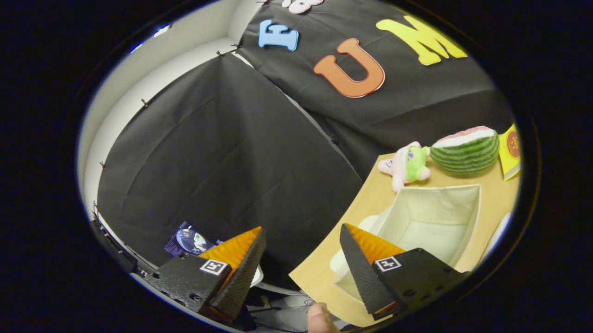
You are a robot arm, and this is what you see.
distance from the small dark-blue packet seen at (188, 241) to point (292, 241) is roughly 635 millimeters
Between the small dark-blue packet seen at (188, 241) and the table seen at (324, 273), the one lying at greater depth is the small dark-blue packet.
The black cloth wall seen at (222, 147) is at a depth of 706 millimeters.
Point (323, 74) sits 581 millimeters from the camera.
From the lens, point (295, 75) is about 675 millimeters away.
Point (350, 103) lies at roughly 633 millimeters from the camera.
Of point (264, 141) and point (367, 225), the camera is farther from point (264, 141).
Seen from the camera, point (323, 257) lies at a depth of 430 millimeters.
